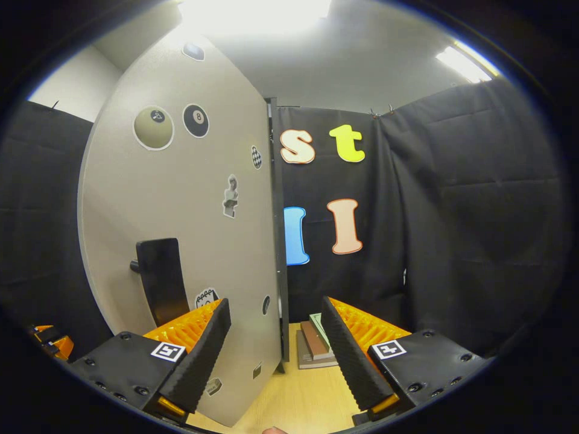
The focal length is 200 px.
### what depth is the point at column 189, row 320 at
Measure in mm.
97 mm.

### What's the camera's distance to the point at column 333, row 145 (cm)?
95.8 cm.

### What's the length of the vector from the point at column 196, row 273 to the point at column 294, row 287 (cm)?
75.2 cm.

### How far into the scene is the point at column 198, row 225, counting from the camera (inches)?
7.1 in.

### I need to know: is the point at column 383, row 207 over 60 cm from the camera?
Yes.

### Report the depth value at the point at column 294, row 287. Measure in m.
0.843 m.

